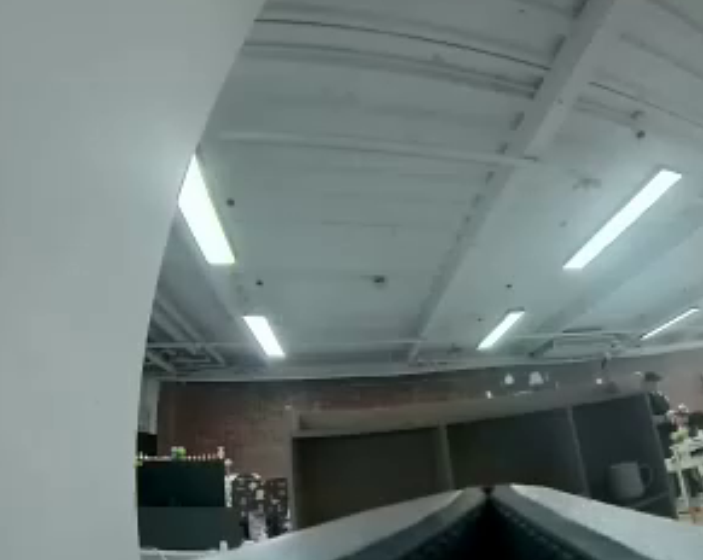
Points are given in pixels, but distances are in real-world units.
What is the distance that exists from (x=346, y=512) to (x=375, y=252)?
101.74 inches

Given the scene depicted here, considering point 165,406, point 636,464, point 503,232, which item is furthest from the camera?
point 165,406

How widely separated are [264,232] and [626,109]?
2.679 meters

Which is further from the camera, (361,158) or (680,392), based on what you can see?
(680,392)

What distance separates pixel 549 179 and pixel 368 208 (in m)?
1.324

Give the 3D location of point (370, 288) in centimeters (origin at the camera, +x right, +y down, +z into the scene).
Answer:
(18.9, 8.4, 376.9)

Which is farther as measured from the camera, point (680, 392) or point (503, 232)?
point (680, 392)

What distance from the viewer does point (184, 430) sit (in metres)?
4.796

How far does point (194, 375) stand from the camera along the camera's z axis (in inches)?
202.13

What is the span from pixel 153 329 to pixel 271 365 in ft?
5.082

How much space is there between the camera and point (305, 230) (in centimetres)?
293.5

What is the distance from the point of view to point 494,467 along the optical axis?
30.06 inches

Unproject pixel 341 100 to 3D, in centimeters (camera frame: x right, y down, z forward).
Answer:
(-8.8, -94.7, 190.1)

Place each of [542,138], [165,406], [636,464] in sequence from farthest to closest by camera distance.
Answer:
1. [165,406]
2. [542,138]
3. [636,464]

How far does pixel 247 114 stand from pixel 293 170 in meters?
0.470

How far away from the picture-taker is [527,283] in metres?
3.651

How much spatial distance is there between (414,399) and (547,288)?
2.336 meters

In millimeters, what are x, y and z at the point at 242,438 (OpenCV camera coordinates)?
(-1499, 2008, 4697)

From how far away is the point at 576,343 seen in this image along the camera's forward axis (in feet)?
13.627

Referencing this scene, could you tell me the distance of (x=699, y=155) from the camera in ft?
5.920

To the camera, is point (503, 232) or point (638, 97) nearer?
point (638, 97)

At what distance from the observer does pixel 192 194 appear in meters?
1.863

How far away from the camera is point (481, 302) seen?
4070 millimetres
